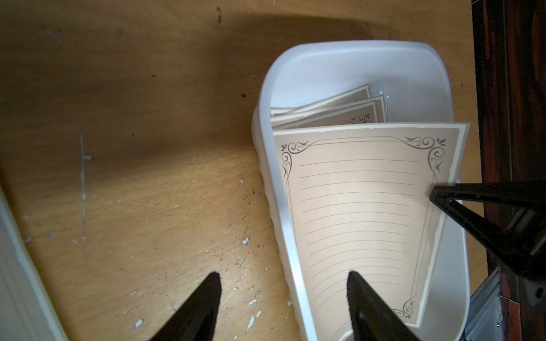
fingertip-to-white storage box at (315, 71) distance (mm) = 147
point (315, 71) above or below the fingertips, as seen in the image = above
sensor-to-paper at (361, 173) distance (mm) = 201
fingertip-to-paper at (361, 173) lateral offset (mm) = 86 to the right
